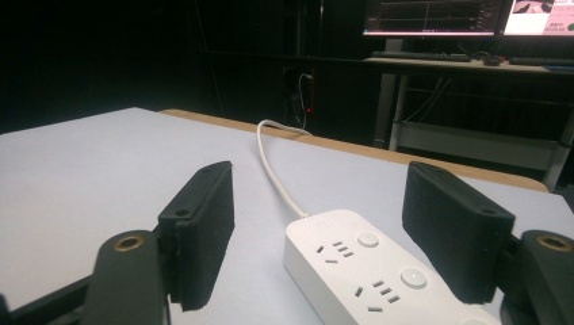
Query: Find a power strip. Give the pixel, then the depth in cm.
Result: (364, 270), 19 cm
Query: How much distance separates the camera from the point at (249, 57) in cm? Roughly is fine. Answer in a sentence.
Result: The camera is separated from the point at (249, 57) by 137 cm.
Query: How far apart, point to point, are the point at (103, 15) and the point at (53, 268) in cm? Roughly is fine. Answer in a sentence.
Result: The actual distance between the point at (103, 15) and the point at (53, 268) is close to 124 cm.
